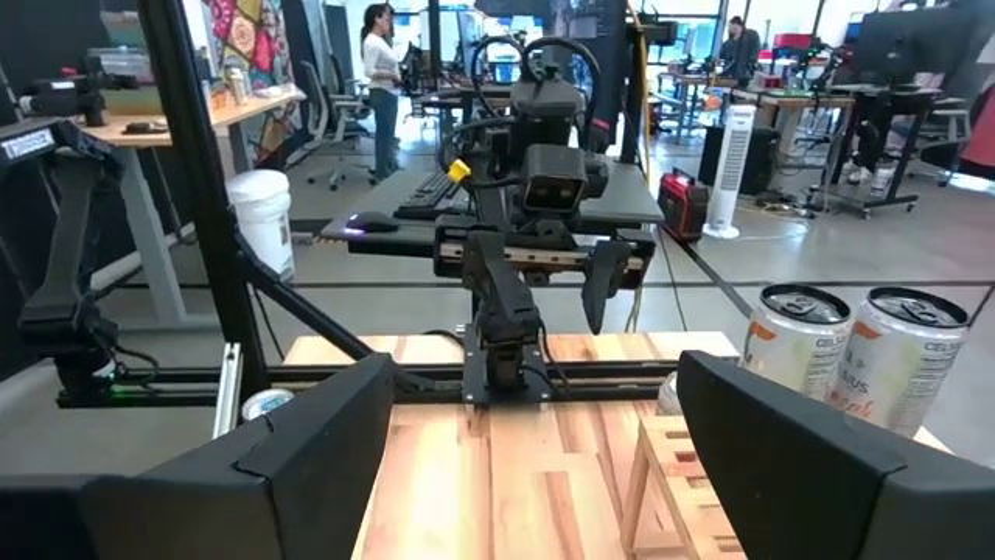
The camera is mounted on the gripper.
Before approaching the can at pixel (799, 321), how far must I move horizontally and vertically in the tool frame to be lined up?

0.190 m to the right / 0.082 m down

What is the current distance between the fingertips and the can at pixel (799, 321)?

Approximately 0.288 m

